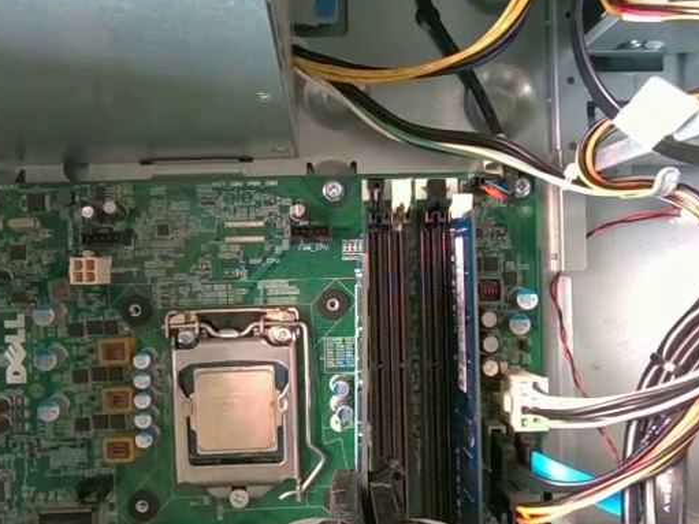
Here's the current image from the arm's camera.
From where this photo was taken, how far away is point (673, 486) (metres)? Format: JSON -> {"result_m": 0.160}
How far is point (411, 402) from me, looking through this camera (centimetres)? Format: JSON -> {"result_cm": 20.3}
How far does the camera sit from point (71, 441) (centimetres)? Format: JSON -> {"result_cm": 20.0}
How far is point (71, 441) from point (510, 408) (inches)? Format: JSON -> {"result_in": 6.5}
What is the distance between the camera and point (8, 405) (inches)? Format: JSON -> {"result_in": 7.8}
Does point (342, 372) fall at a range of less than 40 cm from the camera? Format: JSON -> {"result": true}
